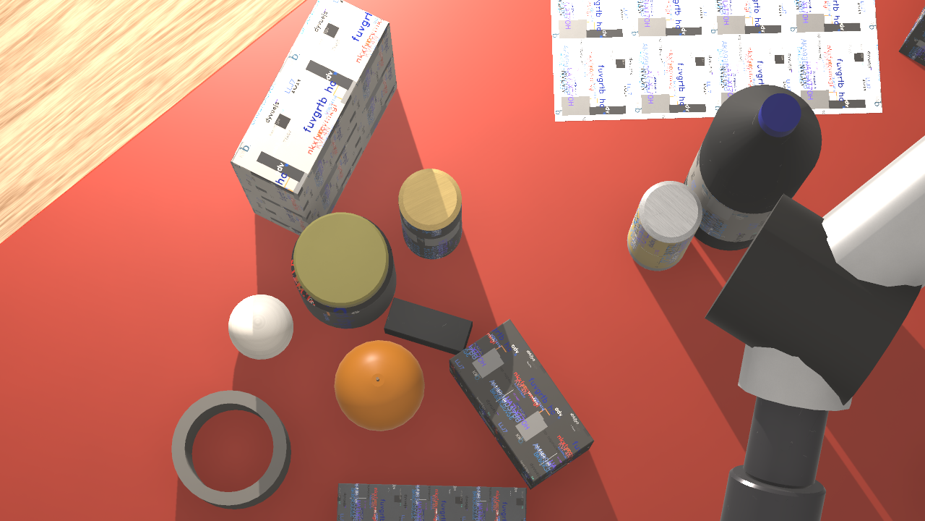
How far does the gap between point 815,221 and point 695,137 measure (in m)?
0.44

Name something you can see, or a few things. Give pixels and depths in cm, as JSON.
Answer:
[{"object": "block", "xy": [428, 326], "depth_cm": 179.3}, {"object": "box", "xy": [317, 116], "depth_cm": 165.7}]

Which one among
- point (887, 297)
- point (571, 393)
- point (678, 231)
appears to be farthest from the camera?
point (571, 393)

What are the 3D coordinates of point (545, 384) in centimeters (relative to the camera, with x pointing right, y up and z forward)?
(7.0, -10.5, 173.5)

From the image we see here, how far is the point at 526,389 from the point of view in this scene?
1734 mm

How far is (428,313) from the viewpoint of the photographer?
5.889 ft

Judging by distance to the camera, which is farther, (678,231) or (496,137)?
(496,137)

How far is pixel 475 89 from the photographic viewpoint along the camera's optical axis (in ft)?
6.11

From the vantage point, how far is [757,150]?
5.158ft

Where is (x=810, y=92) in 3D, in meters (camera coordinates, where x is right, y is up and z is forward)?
(0.316, 0.153, 1.862)

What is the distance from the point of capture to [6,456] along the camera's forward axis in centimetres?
180.0

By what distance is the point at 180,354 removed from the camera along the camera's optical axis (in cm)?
181.7

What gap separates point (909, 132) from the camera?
1.85 metres

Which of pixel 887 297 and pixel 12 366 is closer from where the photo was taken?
pixel 887 297

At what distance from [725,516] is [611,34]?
0.56 m

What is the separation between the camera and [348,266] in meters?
1.72

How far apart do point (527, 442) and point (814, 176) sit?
36.9cm

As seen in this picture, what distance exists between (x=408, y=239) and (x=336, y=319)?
9.5cm
